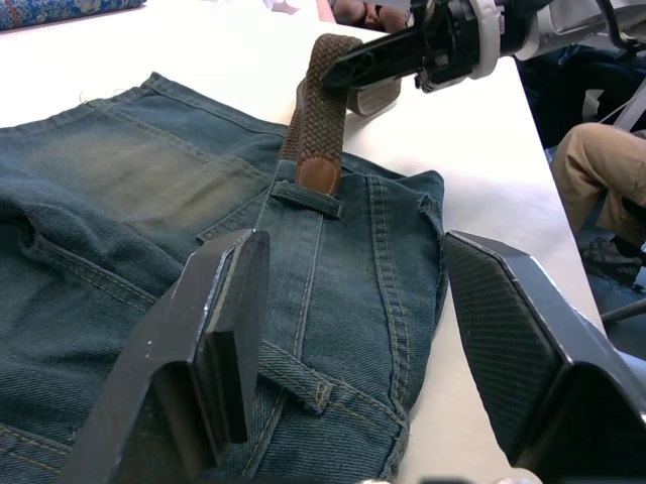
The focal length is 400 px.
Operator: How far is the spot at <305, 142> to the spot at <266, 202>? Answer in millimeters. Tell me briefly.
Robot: ~52 millimeters
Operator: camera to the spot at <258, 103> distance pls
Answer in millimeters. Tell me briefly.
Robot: Approximately 430 millimeters.
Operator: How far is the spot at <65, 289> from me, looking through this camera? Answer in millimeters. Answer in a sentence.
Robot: I'd say 220 millimeters.
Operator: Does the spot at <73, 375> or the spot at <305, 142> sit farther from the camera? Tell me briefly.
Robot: The spot at <305, 142>, I'd say.
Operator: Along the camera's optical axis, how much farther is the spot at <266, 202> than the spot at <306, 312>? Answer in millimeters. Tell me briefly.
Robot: 65 millimeters farther.
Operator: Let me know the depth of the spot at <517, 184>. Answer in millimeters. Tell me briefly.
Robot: Looks like 360 millimeters.
